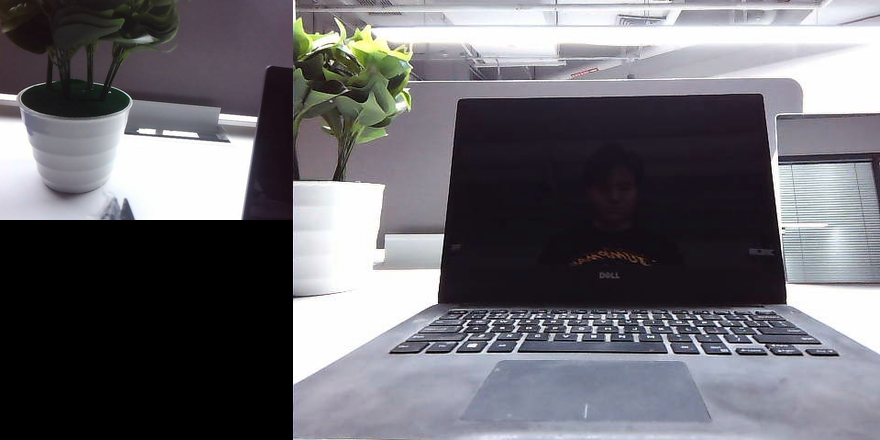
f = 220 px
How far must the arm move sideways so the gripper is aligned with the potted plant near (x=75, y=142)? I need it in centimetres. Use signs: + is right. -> -7.5
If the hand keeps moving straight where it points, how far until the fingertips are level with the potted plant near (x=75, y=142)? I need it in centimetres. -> 16.6
